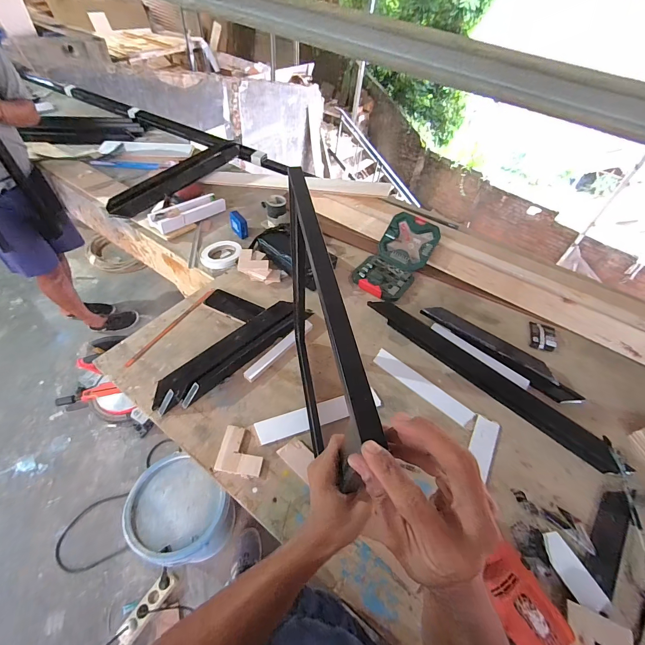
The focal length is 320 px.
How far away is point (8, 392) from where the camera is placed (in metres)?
1.455

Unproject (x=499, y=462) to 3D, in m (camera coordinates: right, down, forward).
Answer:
(0.381, 0.302, 0.696)

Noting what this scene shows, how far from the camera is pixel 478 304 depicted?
986 mm

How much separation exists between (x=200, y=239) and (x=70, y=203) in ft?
2.209

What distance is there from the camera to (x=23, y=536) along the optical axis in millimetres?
1171

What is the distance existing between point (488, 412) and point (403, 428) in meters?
0.645

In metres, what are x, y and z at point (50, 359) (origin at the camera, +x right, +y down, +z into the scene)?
(-1.326, 0.180, 1.575)

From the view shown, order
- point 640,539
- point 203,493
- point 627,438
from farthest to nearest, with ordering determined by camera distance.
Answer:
1. point 203,493
2. point 627,438
3. point 640,539

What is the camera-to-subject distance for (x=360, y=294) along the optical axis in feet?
3.135

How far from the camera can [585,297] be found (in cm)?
89.7

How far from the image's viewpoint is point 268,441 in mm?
679

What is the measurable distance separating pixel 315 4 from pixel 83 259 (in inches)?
78.24

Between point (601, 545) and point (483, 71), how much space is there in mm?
945

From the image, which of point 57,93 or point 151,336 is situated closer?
point 151,336

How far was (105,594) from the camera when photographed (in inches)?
43.14

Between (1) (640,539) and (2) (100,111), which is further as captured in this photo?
(2) (100,111)

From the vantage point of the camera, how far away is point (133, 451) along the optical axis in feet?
4.570

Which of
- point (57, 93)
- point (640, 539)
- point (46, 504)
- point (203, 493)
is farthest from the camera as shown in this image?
point (57, 93)

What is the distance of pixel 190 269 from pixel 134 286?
1.201m

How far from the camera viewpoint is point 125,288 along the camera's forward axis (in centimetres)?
197.0

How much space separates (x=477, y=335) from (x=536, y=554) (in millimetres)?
487

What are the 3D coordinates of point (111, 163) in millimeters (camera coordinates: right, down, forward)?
(-870, -655, 1329)

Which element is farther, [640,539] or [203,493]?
[203,493]
